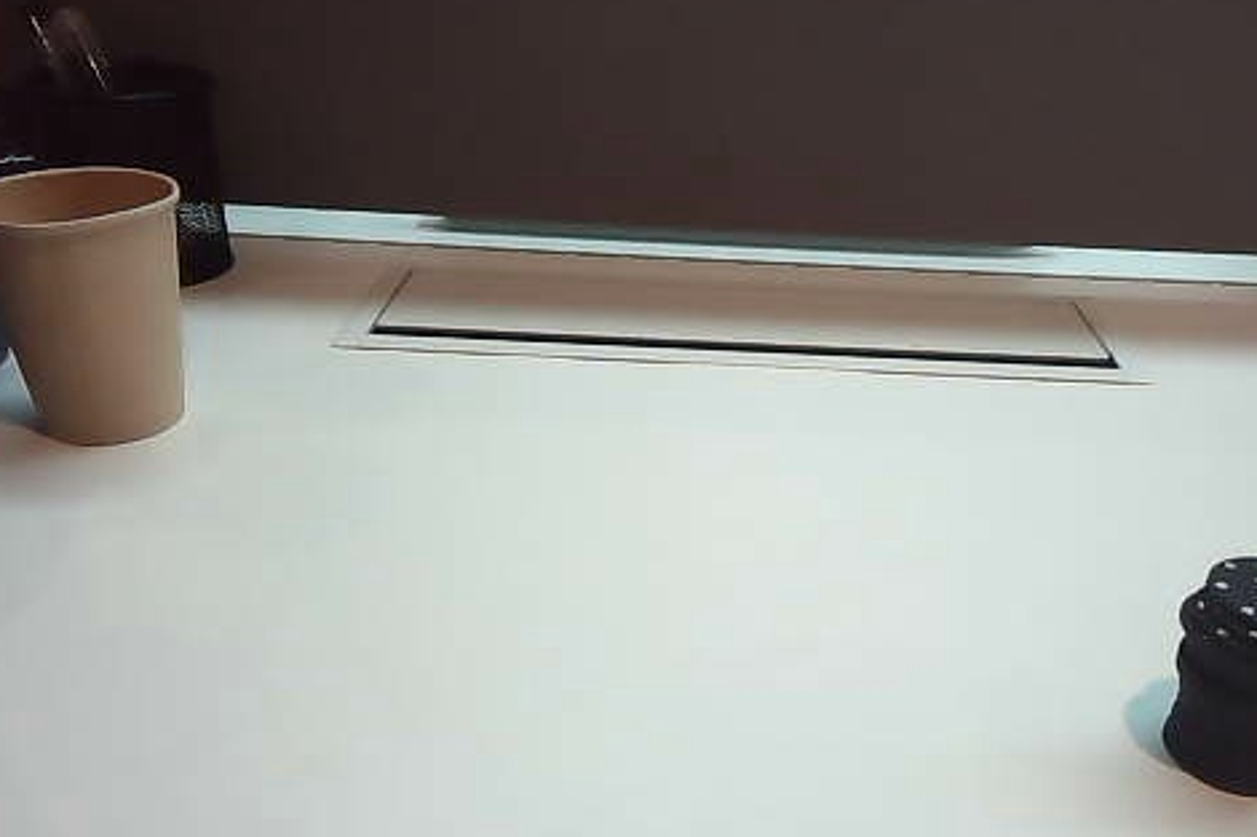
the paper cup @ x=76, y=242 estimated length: 10.6 cm
